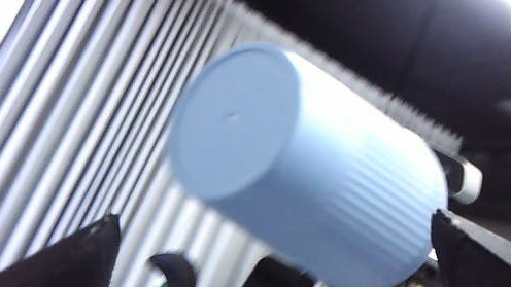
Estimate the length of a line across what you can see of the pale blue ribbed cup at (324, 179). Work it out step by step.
Actual span: about 10.3 cm
Opposite edges: (188, 86), (429, 251)
Span in pixels = sqrt((429 - 188)^2 + (251 - 86)^2) = 292 px
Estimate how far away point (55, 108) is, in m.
2.65
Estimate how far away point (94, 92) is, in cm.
273.6
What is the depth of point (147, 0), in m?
2.88
